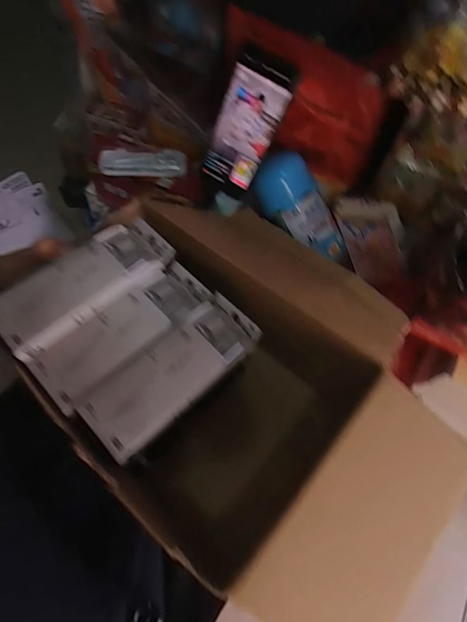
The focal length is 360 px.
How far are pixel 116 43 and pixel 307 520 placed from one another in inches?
25.45

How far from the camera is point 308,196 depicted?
1.577 feet

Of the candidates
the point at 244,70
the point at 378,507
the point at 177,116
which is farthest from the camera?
the point at 177,116

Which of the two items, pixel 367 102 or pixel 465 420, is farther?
pixel 465 420

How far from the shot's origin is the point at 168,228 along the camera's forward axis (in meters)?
0.350

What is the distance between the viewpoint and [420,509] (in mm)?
221

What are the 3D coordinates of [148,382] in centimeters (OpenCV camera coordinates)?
(-6.5, 5.5, 27.3)

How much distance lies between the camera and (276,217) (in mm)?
494

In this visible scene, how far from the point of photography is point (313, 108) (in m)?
0.430

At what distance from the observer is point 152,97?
51.3cm

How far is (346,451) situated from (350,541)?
5.0 centimetres

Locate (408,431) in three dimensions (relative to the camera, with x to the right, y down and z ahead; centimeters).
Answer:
(11.7, 8.0, 23.8)

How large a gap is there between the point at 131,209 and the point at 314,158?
0.267 metres

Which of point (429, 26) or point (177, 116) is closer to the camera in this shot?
point (429, 26)

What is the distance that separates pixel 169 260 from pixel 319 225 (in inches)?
10.08

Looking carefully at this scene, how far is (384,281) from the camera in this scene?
54.6 centimetres

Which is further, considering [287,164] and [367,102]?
[287,164]

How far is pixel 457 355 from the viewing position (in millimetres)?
419

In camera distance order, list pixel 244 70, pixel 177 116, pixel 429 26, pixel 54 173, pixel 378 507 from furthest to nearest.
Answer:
pixel 54 173 → pixel 177 116 → pixel 244 70 → pixel 429 26 → pixel 378 507

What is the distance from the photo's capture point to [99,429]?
0.254m

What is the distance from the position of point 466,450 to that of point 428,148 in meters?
0.310

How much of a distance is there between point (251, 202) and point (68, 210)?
20.75 inches

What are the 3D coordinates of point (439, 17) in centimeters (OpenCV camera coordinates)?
(15.3, -21.9, 26.5)
